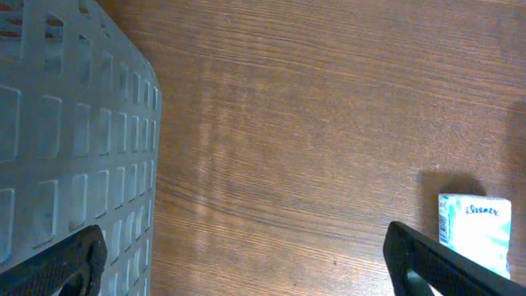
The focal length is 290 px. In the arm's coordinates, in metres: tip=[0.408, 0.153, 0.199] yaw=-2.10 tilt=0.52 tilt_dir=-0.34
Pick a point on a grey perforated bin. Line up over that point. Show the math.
Grey perforated bin: at (64, 97)
Where the gripper would land: (267, 181)
Gap right in the image ≈ -0.087 m
Gap up in the image ≈ 0.054 m
Image right, in the arm's axes = (cos(yaw), sin(yaw)) = (cos(-2.10), sin(-2.10)) = (-0.505, -0.863)
Image up, in the arm's axes = (-sin(yaw), cos(yaw)) = (0.863, -0.505)
Move = gap right × image right + gap up × image up = -0.087 × (-0.505, -0.863) + 0.054 × (0.863, -0.505) = (0.091, 0.048) m
Target = tip + move = (0.408, 0.153) + (0.091, 0.048) = (0.499, 0.201) m
Distance to move = √(0.091² + 0.048²) = 0.103 m
Already lined up (within 0.02 m)? 0.103 ≥ 0.02, so no
